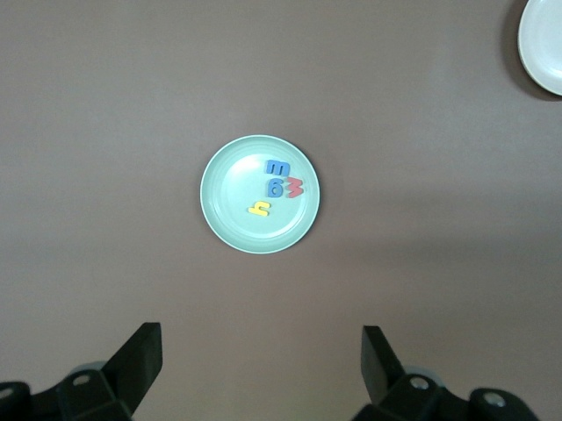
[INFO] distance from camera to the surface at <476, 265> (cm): 60
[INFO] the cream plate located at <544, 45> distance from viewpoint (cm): 53
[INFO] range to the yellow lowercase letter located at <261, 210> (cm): 59
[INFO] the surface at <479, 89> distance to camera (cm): 55
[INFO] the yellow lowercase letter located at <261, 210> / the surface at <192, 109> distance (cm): 21
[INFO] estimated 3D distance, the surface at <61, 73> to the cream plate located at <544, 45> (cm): 78
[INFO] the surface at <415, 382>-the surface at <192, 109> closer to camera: surface at <415, 382>
